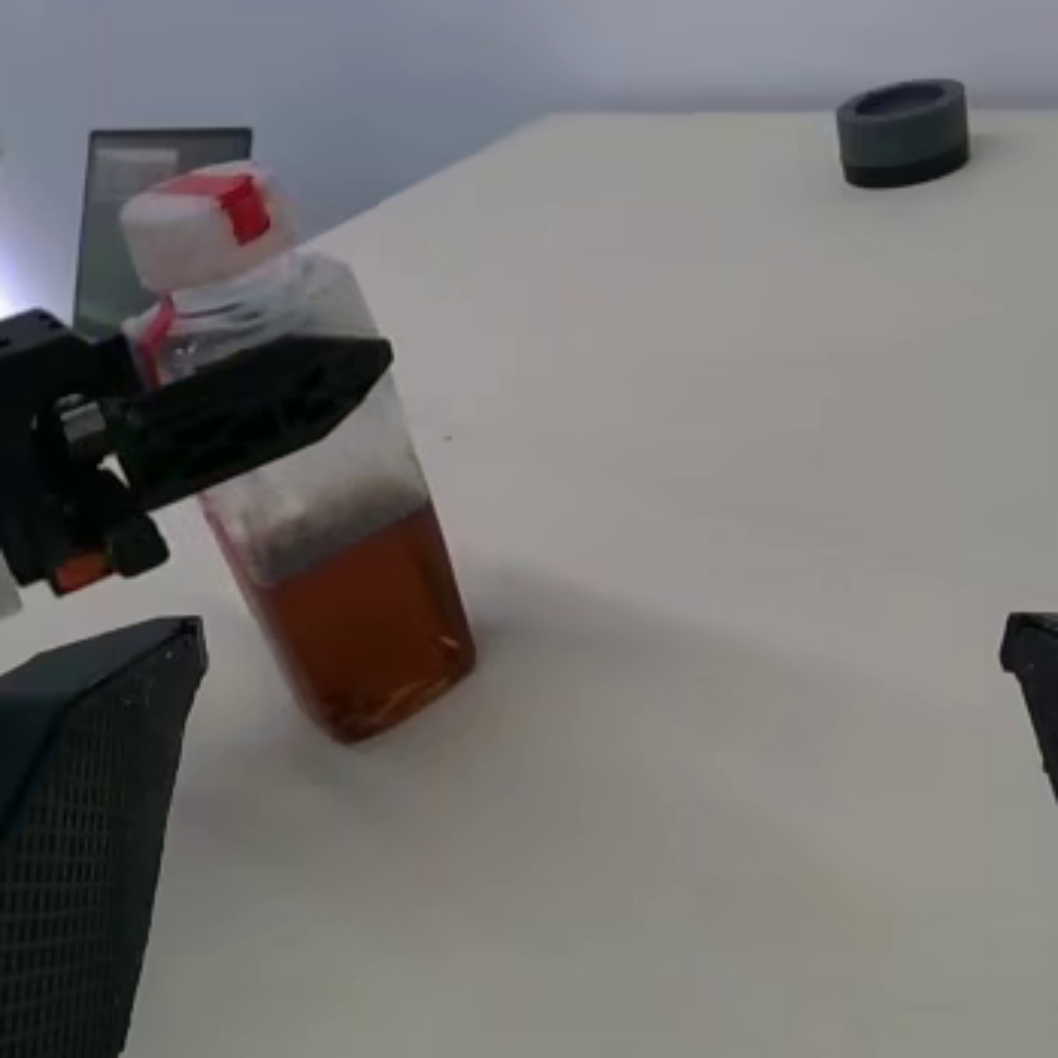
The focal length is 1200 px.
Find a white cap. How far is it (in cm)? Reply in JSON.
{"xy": [201, 225], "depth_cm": 26.9}
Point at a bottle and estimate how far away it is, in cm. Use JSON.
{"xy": [328, 535], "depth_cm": 31.6}
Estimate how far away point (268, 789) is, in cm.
36.0
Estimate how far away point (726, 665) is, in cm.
34.8
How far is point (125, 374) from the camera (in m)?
0.279
